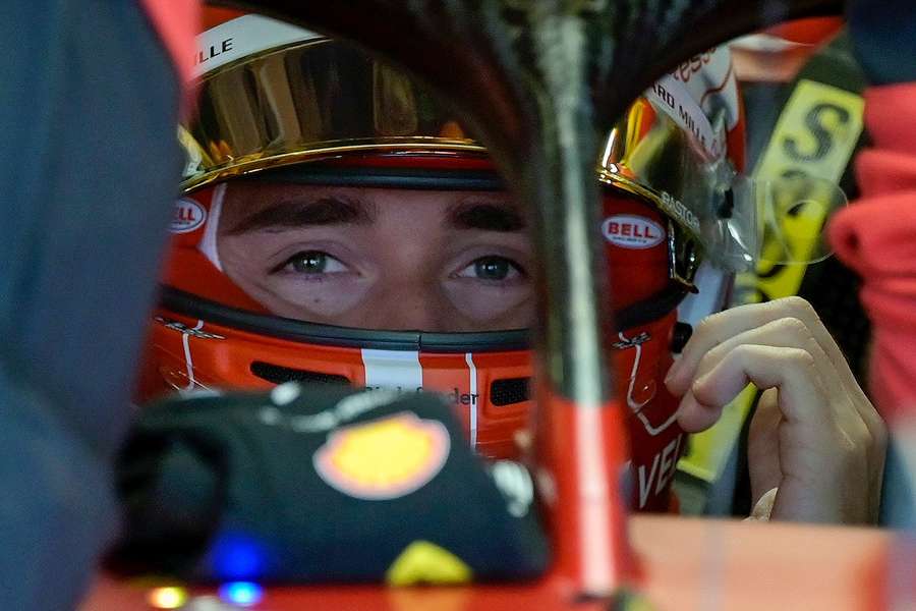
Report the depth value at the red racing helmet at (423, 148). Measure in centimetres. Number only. 66.4
